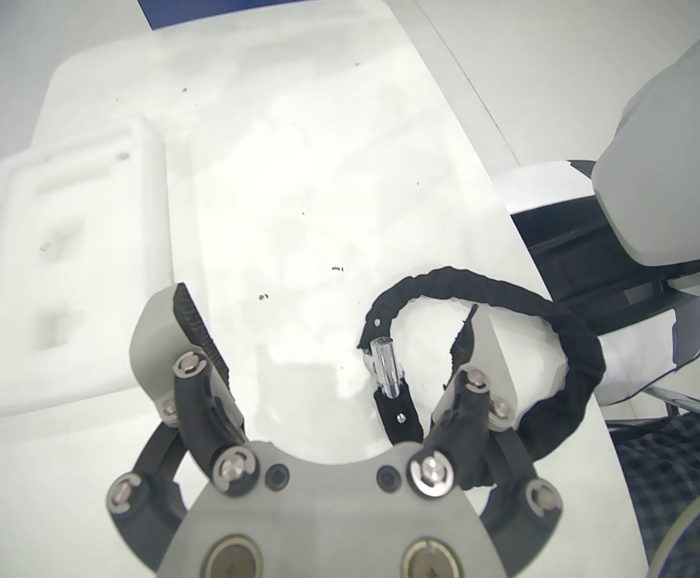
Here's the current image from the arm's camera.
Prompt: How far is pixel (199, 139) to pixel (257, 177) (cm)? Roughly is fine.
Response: 10

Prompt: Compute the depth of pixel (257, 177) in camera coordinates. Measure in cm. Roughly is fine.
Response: 31

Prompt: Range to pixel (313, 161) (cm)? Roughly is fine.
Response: 32

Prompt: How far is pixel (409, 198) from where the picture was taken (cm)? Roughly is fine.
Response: 30

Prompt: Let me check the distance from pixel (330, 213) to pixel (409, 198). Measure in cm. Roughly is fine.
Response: 9

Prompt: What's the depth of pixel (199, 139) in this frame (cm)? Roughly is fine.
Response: 33

